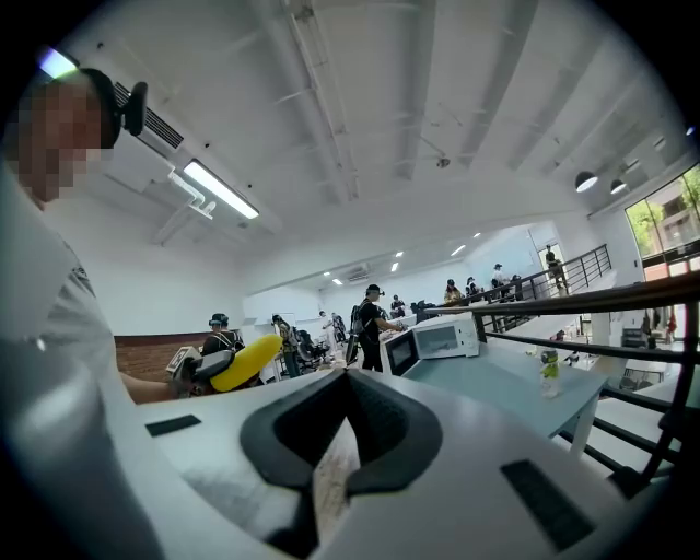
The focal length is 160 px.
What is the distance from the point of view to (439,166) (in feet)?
6.092

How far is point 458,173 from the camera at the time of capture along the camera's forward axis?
2.800m

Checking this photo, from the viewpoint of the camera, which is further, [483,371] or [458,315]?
[458,315]

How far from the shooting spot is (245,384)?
23.3 cm

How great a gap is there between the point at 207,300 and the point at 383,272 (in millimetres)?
5054

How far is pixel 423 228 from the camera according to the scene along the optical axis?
2.753 meters

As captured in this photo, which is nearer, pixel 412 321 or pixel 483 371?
pixel 483 371

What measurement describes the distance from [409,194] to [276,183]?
241.5 cm

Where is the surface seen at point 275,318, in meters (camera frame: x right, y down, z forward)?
(-1.607, 0.712, 3.333)

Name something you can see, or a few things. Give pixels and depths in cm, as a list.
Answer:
- microwave (443,340): 99.4 cm

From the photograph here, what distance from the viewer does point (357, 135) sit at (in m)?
1.842

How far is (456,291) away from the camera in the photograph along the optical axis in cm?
370.3

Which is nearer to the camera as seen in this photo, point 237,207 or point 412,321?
point 237,207

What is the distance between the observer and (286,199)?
2621 mm

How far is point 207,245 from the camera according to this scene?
2.509 metres

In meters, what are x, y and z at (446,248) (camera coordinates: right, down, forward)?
(3.443, -1.314, 5.342)

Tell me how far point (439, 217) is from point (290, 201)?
2.751 meters

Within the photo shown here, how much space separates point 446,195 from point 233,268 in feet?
15.341
